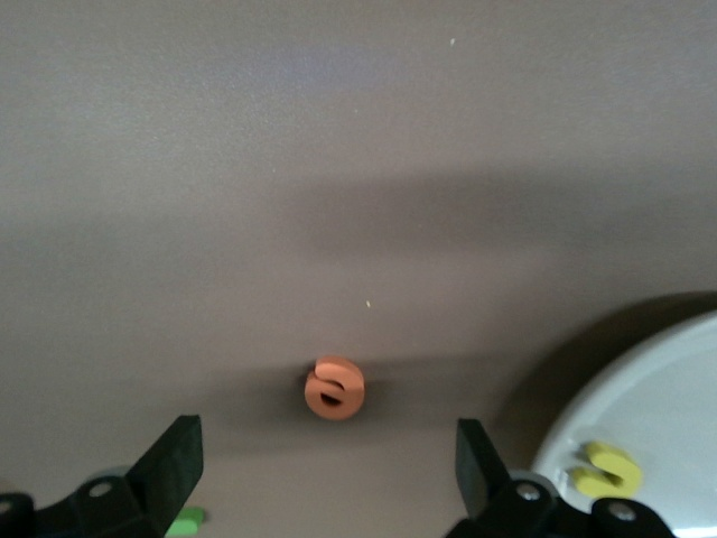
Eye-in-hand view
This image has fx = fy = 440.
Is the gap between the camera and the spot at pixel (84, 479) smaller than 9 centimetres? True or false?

False

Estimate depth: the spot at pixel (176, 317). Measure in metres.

Around 0.184 metres

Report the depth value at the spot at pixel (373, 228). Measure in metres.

Around 0.173 metres

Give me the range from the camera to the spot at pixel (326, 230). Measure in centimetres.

Around 17.4 centimetres

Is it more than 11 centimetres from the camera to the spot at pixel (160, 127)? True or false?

True

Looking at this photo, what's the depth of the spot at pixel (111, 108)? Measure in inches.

Around 6.5 inches

